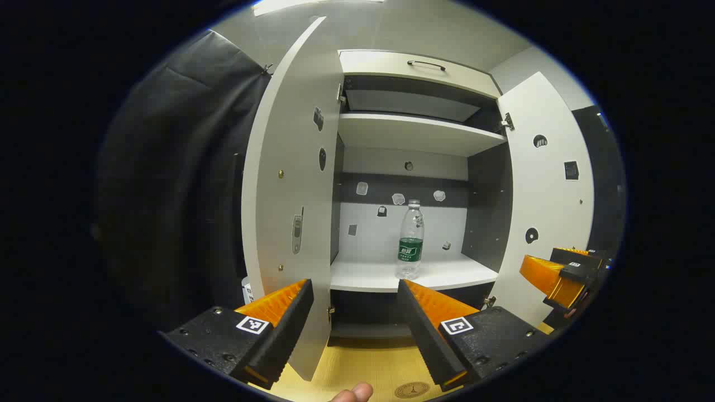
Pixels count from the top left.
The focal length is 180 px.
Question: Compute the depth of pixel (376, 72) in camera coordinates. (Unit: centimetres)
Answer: The camera is 36 centimetres from pixel (376, 72).

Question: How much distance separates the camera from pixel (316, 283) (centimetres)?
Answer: Somewhere near 25 centimetres.

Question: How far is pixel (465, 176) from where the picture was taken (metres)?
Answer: Depth: 0.61 metres.

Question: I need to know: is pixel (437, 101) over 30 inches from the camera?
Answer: no

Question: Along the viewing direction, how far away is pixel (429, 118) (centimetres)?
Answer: It's about 60 centimetres away.

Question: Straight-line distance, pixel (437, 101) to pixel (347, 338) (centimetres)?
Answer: I get 87 centimetres.

